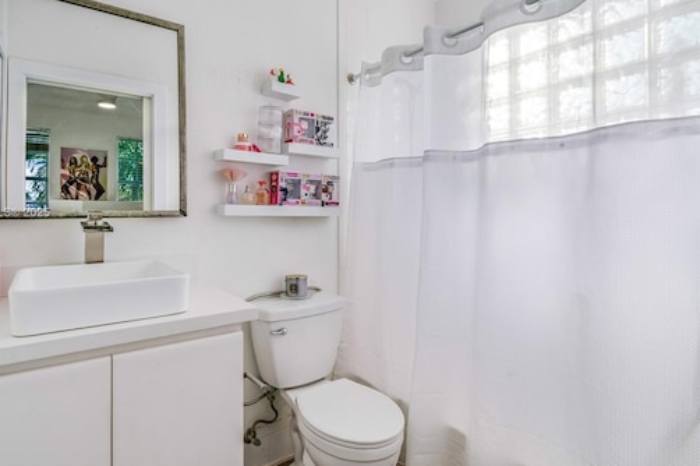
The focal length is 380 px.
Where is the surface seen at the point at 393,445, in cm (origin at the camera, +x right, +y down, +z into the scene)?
(14, 71, 132)

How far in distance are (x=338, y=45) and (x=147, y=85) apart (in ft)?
3.47

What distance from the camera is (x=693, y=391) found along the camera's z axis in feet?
3.52

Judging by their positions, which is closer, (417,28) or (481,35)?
(481,35)

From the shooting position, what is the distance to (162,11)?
143 centimetres

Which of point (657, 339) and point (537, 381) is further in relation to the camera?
point (537, 381)

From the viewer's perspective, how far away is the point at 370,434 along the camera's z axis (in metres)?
1.31

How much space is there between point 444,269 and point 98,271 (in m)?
1.29

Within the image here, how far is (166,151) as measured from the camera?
1437 mm

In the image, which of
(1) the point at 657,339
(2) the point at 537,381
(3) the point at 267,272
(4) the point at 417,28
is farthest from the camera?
(4) the point at 417,28

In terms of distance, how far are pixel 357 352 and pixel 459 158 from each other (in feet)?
3.53

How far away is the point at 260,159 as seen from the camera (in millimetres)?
1623

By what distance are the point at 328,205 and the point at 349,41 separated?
950mm

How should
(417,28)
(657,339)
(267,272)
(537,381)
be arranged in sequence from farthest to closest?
(417,28)
(267,272)
(537,381)
(657,339)

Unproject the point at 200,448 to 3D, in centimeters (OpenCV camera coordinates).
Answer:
(-42, 60, 105)

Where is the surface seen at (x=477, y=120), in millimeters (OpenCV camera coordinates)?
(490, -442, 1495)

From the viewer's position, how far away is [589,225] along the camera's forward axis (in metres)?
1.24

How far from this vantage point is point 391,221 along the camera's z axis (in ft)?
5.88

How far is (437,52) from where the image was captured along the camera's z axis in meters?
1.55

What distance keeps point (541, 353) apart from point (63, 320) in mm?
1433

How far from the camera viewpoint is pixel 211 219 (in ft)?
5.20

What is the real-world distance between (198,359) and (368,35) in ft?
6.36
